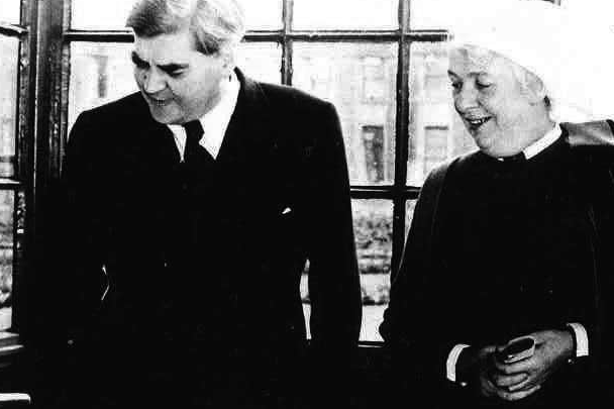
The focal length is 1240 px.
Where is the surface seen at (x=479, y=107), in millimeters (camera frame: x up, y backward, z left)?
(215, -2727, -381)

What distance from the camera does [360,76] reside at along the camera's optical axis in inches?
146

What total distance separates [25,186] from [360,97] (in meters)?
1.05

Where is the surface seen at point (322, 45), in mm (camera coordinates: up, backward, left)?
(476, -3758, -49)

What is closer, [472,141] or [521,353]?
[521,353]

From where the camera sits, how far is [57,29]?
13.0 feet

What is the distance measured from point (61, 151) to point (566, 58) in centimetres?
181

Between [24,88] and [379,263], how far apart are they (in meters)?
1.21

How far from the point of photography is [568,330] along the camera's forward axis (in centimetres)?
266

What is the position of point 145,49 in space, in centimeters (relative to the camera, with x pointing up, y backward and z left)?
(36, -293, 37)

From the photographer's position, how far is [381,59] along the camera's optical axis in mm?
3696

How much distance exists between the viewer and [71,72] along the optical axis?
399 centimetres

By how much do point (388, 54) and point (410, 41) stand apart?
0.25 feet

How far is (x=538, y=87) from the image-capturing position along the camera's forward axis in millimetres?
2727

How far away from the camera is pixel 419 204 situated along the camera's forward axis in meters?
2.96

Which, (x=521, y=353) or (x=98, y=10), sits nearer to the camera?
(x=521, y=353)

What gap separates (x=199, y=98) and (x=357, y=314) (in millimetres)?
637

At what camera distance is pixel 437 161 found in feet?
12.0

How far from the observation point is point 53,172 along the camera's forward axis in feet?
12.9

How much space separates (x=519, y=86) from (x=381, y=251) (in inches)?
42.9
